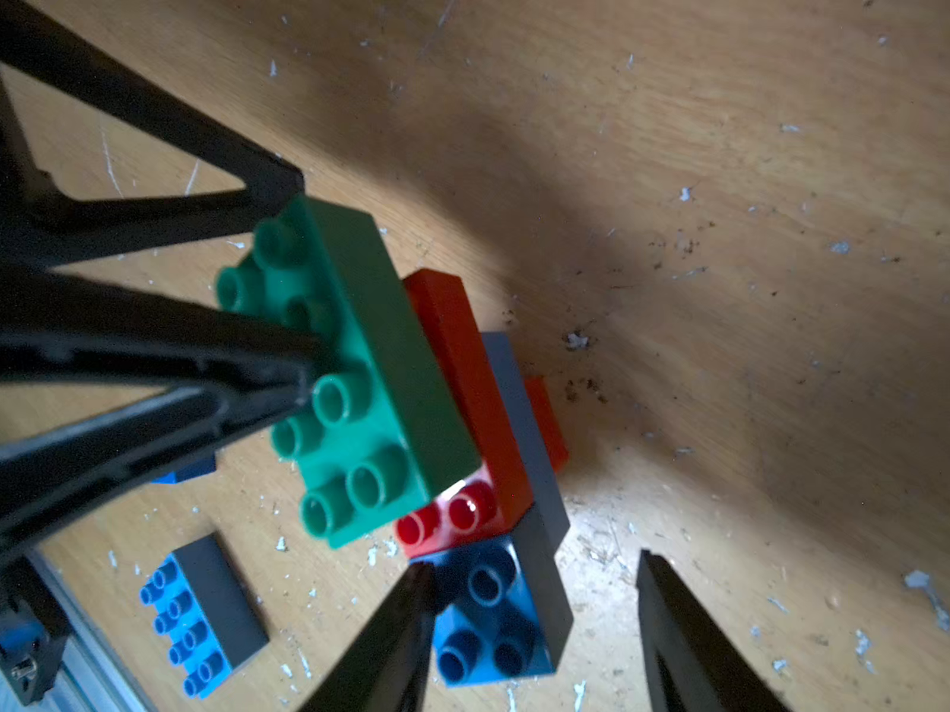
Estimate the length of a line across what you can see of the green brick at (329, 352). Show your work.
Actual span ≈ 6.1 cm
Opposite edges: (269, 220), (403, 515)
Span in pixels = √((403 - 269)² + (515 - 220)²) = 324 px
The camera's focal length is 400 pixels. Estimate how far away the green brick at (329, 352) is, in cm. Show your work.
Distance from the camera = focal length × actual span / span in pixels = 400 × 6.1 / 324 = 7.5 cm
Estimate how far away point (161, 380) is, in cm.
6.2
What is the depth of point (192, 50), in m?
0.207
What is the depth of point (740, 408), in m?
0.126
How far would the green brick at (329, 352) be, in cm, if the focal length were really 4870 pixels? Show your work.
Distance from the camera = focal length × actual span / span in pixels = 4870 × 6.1 / 324 = 91.7 cm
